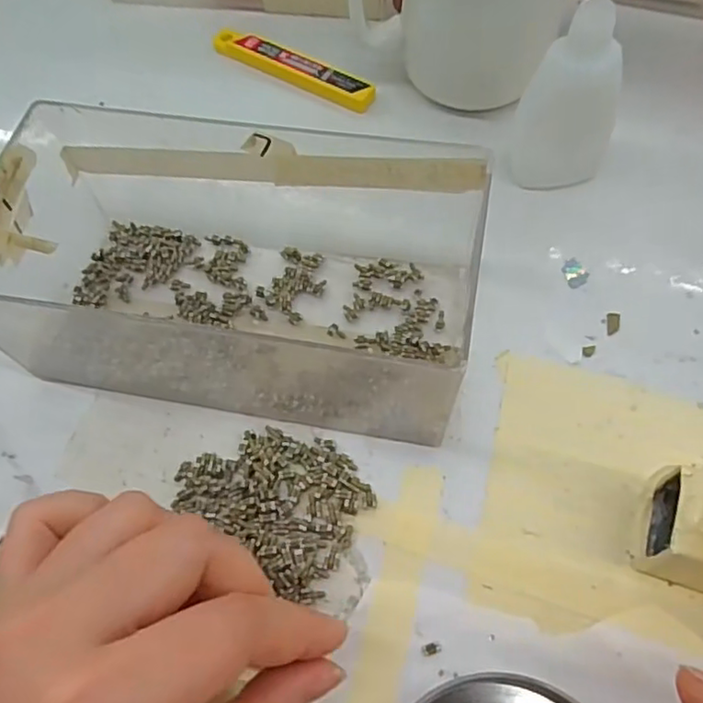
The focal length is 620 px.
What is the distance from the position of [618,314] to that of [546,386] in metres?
0.047

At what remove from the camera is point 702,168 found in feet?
0.989

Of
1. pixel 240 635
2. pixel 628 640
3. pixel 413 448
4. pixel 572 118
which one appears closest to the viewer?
pixel 240 635

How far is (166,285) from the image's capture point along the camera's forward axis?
27.9 cm

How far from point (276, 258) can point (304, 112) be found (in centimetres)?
9.3

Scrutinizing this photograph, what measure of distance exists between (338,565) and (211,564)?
0.068 meters

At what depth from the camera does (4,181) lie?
0.227 m

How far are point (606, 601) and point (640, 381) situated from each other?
8.7cm

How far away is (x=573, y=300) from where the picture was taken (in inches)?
10.61

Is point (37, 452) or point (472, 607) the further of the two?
point (37, 452)

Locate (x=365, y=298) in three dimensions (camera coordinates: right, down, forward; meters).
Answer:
(0.006, -0.023, 0.270)

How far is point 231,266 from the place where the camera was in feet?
0.921

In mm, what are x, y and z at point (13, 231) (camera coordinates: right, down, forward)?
(-128, -46, 236)

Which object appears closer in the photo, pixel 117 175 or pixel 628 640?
pixel 628 640

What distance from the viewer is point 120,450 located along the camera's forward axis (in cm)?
24.7

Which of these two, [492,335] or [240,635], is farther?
[492,335]

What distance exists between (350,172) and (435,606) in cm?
16.1

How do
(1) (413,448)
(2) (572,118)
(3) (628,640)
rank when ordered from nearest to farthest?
(3) (628,640), (1) (413,448), (2) (572,118)

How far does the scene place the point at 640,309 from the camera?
10.42 inches

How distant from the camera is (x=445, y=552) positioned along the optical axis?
0.222 m

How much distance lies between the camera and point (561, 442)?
239 millimetres

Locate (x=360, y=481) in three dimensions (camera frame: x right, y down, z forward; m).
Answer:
(0.003, 0.049, 0.233)

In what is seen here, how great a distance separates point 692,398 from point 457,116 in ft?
0.581
